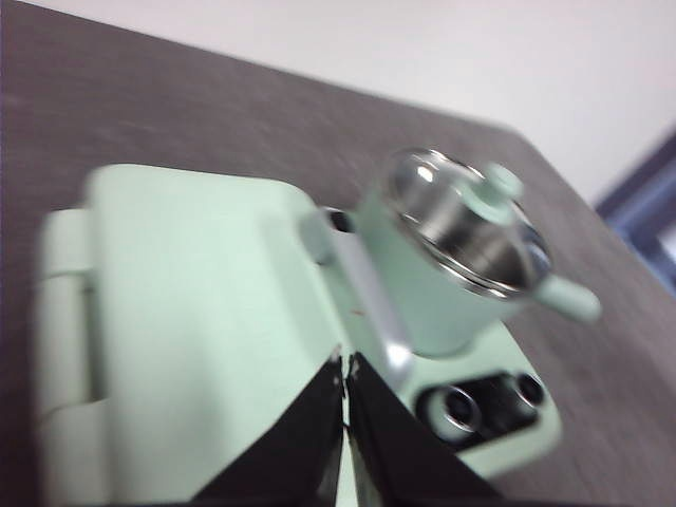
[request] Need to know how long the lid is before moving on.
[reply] It's about 0.149 m long.
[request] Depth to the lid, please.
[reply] Estimated at 0.368 m.
